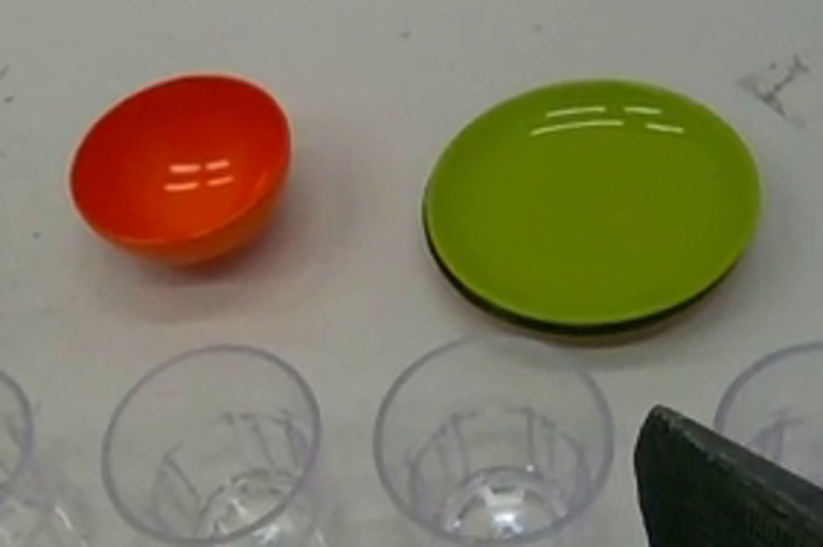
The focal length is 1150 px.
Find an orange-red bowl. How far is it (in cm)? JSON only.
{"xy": [181, 167], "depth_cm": 59.9}
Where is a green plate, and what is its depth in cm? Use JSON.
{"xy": [588, 205], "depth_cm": 54.9}
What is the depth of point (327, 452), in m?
0.51
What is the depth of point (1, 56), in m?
0.73
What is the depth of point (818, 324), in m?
0.50
